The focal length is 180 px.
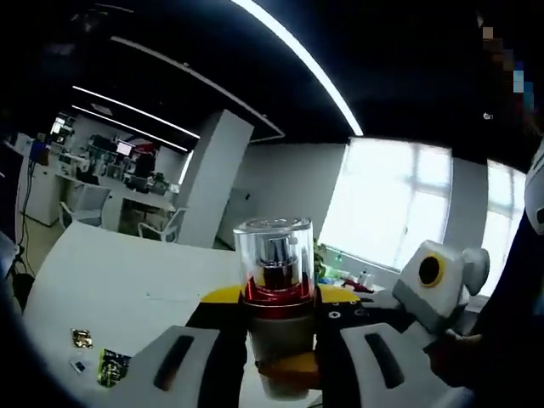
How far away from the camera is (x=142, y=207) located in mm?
3056

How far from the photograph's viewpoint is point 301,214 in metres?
2.996

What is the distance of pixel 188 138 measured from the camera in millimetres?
5375

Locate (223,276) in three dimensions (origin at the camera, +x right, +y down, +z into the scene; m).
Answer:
(-0.287, 0.404, 0.917)

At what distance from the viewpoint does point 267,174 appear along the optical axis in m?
3.773

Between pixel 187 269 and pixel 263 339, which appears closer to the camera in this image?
pixel 263 339

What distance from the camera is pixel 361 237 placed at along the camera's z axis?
229.4cm

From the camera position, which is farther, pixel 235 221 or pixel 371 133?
pixel 235 221

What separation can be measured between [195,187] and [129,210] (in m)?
1.764

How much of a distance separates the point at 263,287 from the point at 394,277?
2.461 metres

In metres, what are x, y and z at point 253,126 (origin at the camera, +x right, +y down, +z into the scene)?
(-0.455, -1.625, 3.498)

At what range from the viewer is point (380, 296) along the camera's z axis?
0.137m

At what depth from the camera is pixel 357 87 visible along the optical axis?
1.743 meters

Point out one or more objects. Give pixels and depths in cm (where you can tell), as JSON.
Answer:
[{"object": "long white table", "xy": [110, 272]}, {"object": "white column", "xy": [212, 178], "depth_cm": 301.2}, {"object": "skincare pump bottle", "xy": [274, 255], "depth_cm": 8.3}]

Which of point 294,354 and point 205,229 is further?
point 205,229

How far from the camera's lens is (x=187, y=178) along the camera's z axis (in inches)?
119.71

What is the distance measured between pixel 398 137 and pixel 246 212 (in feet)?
10.612

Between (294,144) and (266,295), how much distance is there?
3.704 metres
